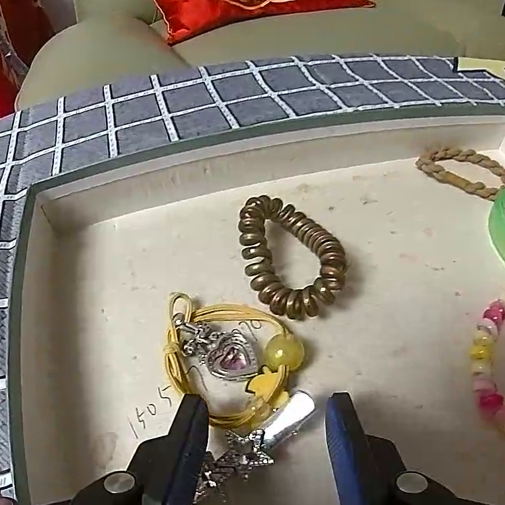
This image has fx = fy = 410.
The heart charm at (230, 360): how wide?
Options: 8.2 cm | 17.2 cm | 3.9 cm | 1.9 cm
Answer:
1.9 cm
